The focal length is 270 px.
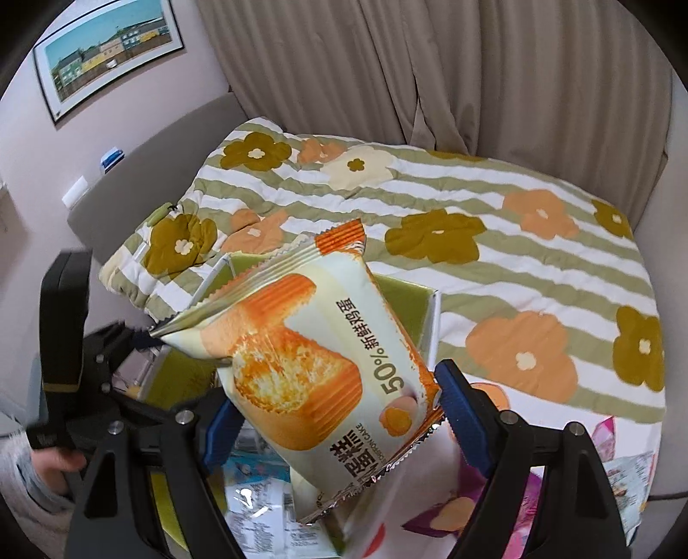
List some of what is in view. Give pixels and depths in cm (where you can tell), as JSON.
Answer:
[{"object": "quilt", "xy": [516, 257], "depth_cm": 56.0}, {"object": "box", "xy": [409, 310], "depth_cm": 23.6}, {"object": "sleeve", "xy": [26, 486]}, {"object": "cake pack", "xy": [318, 344], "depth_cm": 8.7}]

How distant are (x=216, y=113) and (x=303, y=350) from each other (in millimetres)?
1377

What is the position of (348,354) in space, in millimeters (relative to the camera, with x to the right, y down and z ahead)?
(2, 21, 90)

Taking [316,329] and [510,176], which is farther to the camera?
[510,176]

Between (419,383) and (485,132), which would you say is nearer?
(419,383)

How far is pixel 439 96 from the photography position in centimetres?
73.3

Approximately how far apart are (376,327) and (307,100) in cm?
132.8

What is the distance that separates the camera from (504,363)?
0.433 metres

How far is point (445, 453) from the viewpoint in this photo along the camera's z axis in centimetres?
22.6

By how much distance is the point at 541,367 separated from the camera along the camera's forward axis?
405mm

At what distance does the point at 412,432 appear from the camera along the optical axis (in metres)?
0.095

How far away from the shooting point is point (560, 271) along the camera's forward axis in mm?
513

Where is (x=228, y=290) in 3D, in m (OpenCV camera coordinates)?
(-0.046, -0.001, 0.098)

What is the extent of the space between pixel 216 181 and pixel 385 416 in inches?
39.68

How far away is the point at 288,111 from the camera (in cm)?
107.0

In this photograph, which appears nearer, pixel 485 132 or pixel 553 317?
pixel 553 317

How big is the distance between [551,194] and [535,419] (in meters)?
0.808

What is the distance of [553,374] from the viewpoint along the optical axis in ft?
1.270
